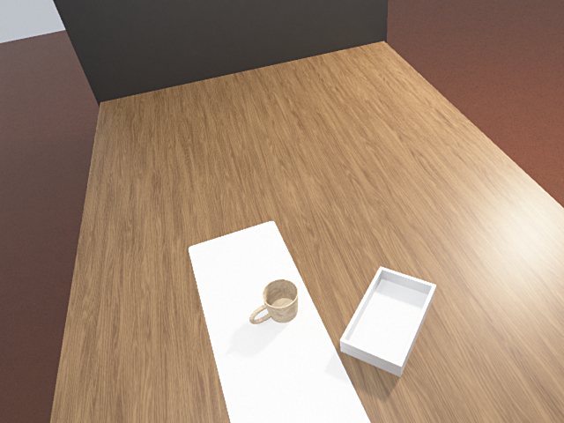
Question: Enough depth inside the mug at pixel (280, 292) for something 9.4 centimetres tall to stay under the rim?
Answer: nope

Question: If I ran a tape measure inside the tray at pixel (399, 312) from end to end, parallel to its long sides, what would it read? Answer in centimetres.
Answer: 18.6

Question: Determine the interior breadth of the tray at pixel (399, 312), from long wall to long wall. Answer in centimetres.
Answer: 10.5

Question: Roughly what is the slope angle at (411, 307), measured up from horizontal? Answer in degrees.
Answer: 0

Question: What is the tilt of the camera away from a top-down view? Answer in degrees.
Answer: 48

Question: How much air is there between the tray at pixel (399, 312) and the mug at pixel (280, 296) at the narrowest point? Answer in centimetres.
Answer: 11.1

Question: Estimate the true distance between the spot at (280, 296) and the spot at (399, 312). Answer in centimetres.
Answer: 24.5

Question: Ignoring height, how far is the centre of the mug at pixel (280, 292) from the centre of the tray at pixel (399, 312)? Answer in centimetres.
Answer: 21.5

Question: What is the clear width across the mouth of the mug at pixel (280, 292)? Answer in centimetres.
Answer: 6.9

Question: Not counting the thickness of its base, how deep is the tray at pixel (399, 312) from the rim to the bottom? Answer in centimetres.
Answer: 3.1

